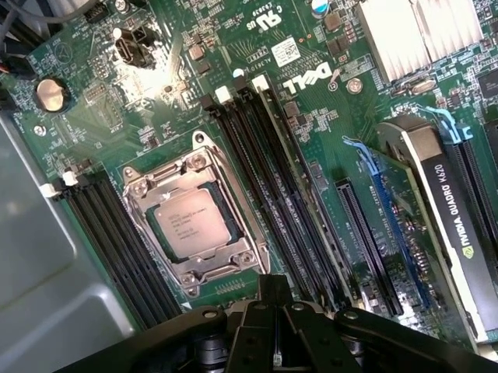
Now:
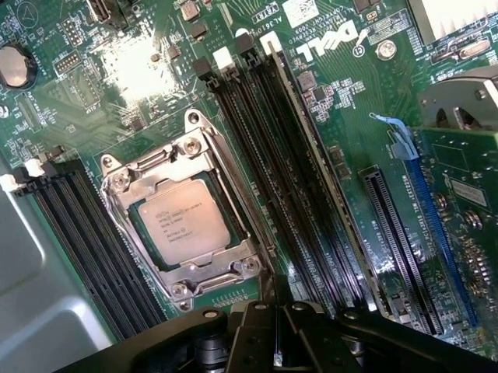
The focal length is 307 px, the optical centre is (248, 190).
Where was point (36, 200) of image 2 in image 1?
[69, 204]
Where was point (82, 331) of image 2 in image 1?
[107, 313]
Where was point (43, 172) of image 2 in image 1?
[76, 182]
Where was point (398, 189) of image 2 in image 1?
[365, 197]
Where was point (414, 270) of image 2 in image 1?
[378, 262]
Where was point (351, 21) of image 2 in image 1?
[326, 62]
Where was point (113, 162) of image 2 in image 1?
[133, 173]
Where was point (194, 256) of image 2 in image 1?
[200, 251]
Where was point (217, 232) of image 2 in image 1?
[219, 231]
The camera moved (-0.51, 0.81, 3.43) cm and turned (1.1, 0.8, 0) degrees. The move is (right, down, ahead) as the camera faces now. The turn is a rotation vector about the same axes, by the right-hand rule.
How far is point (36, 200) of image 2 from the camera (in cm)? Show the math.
In image 1: (69, 204)
Lens distortion: small
With the camera's turn undone = (69, 204) rotated by (-1.1, -0.8, 0) degrees = (63, 210)
Parallax in x = 63 − 36 = 27 px
Pixels from centre = 63 − 248 = -185 px
Depth = (focal length × move right − pixels from centre × move ahead) / parallax = (307 × (-0.51) − (-185) × 3.43) / 27 = (-156.57 − (-634.55)) / 27 = 477.98 / 27 = 17.7 cm
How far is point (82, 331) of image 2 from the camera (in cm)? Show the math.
In image 1: (107, 313)
Lens distortion: small
With the camera's turn undone = (107, 313) rotated by (-1.1, -0.8, 0) degrees = (101, 321)
Parallax in x = 101 − 82 = 19 px
Pixels from centre = 101 − 248 = -147 px
Depth = (focal length × move right − pixels from centre × move ahead) / parallax = (307 × (-0.51) − (-147) × 3.43) / 19 = (-156.57 − (-504.21)) / 19 = 347.64 / 19 = 18.3 cm
